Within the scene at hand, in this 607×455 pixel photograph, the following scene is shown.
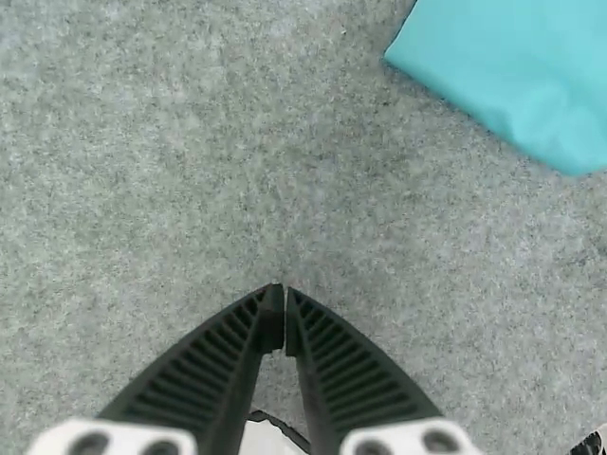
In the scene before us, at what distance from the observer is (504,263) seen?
273 mm

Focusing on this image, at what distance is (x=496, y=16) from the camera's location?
0.836ft

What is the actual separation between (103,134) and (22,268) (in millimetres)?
90

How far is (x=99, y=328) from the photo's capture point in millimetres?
248

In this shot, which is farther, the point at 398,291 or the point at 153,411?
the point at 398,291

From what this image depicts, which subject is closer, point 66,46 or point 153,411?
point 153,411

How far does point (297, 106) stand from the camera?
0.265 meters

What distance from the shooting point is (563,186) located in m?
0.280

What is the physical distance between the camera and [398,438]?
0.073m

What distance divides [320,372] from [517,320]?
21.8 centimetres

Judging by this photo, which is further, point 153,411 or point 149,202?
point 149,202

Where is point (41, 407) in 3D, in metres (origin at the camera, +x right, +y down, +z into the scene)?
(-0.154, 0.102, 0.243)

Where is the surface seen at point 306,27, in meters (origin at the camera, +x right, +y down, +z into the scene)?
(-0.004, -0.125, 0.267)

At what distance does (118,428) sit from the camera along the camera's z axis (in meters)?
0.073

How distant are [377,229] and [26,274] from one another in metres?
0.207

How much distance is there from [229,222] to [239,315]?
5.64 inches

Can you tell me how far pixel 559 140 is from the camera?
0.828 feet

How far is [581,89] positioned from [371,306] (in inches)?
7.00

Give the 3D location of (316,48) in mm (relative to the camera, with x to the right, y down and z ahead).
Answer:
(2, -112, 267)

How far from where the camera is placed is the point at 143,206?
0.254 metres

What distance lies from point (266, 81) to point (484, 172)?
149 millimetres
